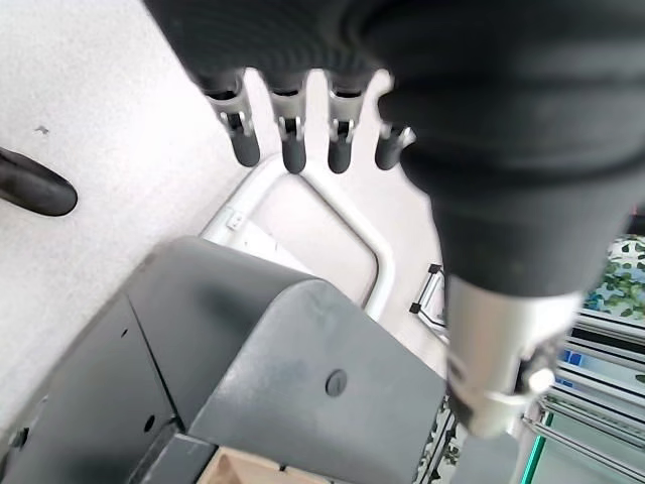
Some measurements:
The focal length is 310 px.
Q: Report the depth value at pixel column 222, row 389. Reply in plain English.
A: Pixel column 222, row 389 sits 0.206 meters from the camera.
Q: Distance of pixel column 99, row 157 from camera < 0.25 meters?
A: no
